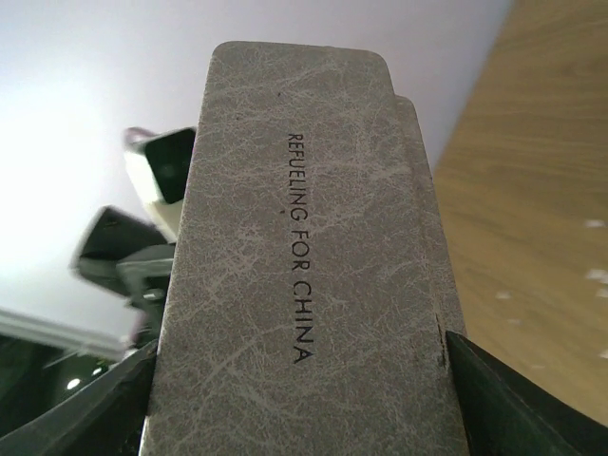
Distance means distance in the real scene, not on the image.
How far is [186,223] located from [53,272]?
2.657ft

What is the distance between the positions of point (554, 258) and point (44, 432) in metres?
0.446

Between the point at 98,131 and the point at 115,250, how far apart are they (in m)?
0.467

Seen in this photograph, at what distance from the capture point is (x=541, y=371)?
0.357 m

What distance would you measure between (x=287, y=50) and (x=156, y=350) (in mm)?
109

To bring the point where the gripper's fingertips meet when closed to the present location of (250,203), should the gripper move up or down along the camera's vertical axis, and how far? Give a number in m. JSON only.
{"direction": "up", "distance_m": 0.040}

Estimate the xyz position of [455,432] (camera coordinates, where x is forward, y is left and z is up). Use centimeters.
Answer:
(8.0, -3.3, -4.4)

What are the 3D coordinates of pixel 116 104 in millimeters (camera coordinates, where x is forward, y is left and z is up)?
(634, 325, 214)

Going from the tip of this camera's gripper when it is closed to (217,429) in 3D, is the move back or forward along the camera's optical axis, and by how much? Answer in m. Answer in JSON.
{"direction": "back", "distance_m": 0.020}

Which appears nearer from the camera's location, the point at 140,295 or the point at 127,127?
the point at 140,295

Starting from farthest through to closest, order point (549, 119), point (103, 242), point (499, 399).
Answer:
1. point (549, 119)
2. point (103, 242)
3. point (499, 399)

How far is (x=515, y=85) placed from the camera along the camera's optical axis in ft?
1.776

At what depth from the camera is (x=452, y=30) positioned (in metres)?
0.659

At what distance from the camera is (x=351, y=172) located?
0.359 feet

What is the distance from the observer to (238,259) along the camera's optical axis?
0.093 metres

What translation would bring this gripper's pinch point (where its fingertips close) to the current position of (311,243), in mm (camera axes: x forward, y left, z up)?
(2, -1, 29)

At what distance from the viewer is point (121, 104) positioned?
2.083 feet

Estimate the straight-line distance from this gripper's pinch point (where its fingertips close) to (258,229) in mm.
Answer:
35

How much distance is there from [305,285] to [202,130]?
0.191 ft

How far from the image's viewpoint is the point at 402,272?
3.77 inches

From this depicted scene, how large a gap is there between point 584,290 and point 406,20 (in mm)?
527

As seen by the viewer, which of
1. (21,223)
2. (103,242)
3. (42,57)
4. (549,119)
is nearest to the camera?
(103,242)

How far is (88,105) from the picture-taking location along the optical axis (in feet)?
2.068

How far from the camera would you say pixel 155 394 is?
78 millimetres

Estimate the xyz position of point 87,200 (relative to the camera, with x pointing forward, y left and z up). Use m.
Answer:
(0.690, 0.407, 0.054)

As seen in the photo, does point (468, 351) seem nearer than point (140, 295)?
Yes

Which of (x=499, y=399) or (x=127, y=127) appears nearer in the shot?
(x=499, y=399)
